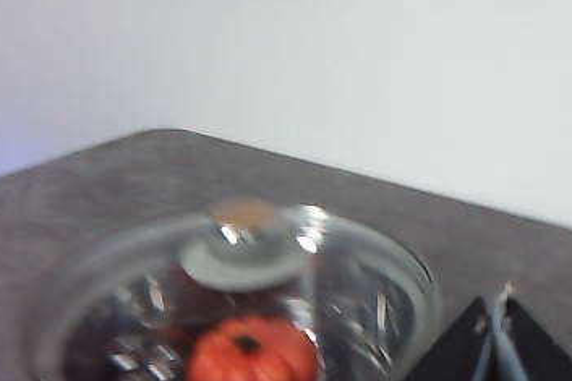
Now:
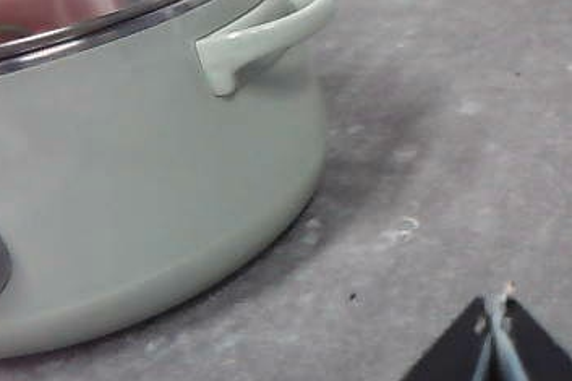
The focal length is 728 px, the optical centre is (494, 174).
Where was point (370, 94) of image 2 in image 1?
hidden
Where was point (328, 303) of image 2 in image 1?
out of view
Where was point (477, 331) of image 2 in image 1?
on the gripper
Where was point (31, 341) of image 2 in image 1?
out of view
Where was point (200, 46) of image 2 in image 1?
out of view
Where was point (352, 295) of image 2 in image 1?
out of view
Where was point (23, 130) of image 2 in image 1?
out of view
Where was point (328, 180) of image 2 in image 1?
out of view
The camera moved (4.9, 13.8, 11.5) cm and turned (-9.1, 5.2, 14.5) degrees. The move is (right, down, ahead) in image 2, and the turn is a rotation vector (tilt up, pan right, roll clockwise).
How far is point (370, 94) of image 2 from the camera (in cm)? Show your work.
Same point in image 1: hidden, so can't triangulate
Estimated depth ≈ 52.3 cm
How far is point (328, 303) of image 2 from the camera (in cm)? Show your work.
Same point in image 1: out of view, so can't triangulate
Estimated depth ≈ 33.4 cm
